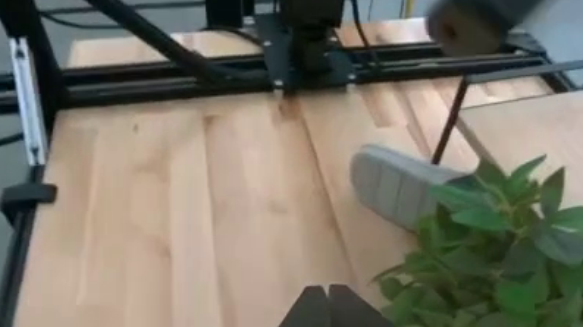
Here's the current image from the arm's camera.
Would moving the gripper 8.1 cm in its pointing direction leave it still before the plant? (Y/N) Answer: Y.
Would moving the gripper 90 cm in its pointing direction leave it still before the resting grey slide? (Y/N) Answer: N.
Which way, and how far, should the hand shift sideways to be centered on the plant (cm)? Answer: Right by 12.2 cm.
distance left right from fingers to the resting grey slide (cm)? Answer: Right by 10.3 cm.
